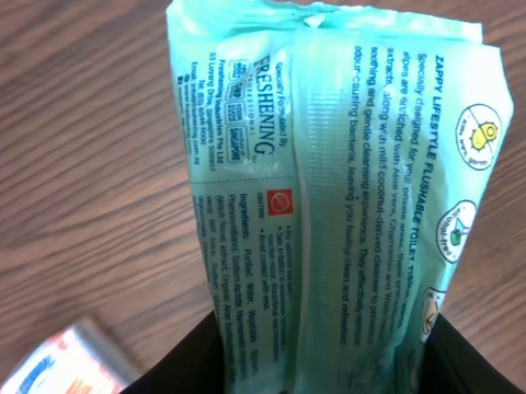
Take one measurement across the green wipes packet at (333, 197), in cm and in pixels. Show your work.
Physical size ≈ 5.4 cm
Edge pixels: (193, 197), (481, 197)
Size in the image = 481 - 193 = 288 px
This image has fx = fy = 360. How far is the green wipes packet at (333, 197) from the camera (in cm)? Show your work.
Distance from the camera = focal length · physical size / size in the image = 360 · 5.4 / 288 = 6.8 cm
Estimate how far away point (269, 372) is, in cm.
7.3
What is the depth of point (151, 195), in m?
0.223
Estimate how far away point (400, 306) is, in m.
0.067
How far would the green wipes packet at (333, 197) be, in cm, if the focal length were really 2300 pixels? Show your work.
Distance from the camera = focal length · physical size / size in the image = 2300 · 5.4 / 288 = 43.1 cm
